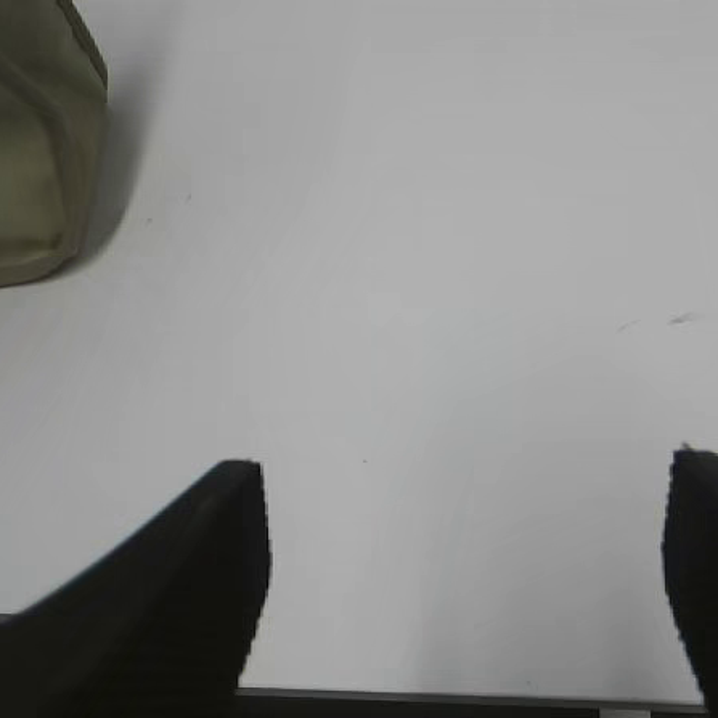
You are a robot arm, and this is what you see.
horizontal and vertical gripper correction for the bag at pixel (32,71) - Left by 19.4 centimetres; up by 4.2 centimetres
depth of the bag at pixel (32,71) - 36.3 centimetres
